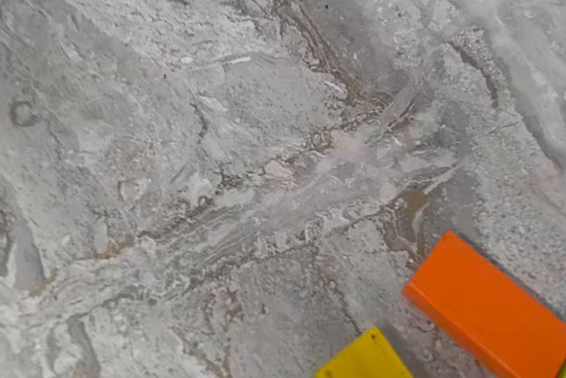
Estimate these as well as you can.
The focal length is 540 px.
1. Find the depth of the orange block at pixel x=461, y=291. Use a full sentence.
From the lens, the orange block at pixel x=461, y=291 is about 212 mm away.
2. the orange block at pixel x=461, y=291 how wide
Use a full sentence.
The orange block at pixel x=461, y=291 measures 32 mm across.
